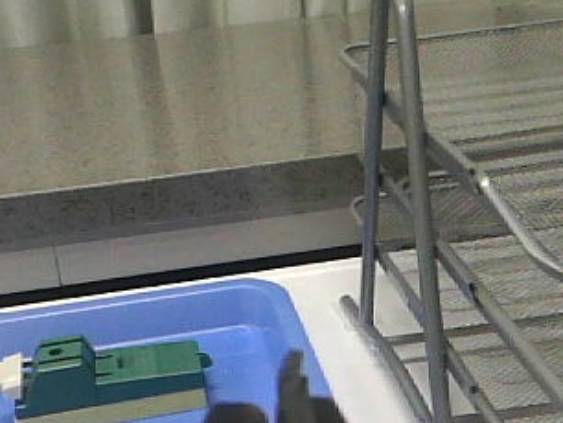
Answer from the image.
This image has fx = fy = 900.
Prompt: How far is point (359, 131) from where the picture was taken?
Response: It's 0.778 m away.

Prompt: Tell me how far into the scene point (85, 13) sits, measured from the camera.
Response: 1.225 m, roughly.

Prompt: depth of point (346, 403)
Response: I'd say 0.574 m.

